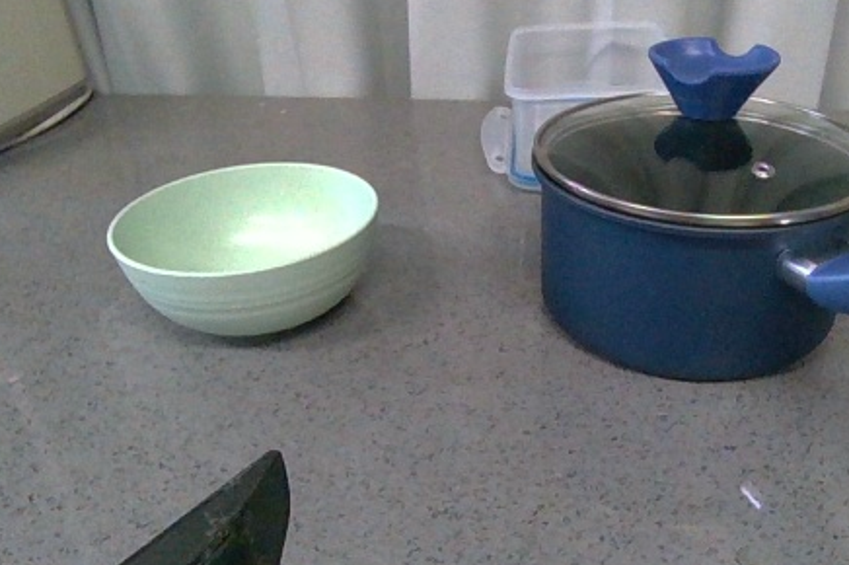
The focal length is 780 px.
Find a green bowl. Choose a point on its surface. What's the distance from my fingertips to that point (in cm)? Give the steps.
Where the fingertips would meet: pixel (591, 474), depth: about 10.0 cm
Green bowl: pixel (250, 250), depth: about 44.4 cm
Forward = object depth - fingertip depth = 44.4 - 10.0 = 34.4 cm
Right of the fingertips: about -16.9 cm
Down from the fingertips: about -5.1 cm
Straight-line distance = sqrt(forward^2 + right^2 + down^2) = sqrt(34.4^2 + (-16.9)^2 + (-5.1)^2) = 38.7 cm
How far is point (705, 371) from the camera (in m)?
0.354
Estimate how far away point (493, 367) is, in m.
0.372
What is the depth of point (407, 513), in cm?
29.1
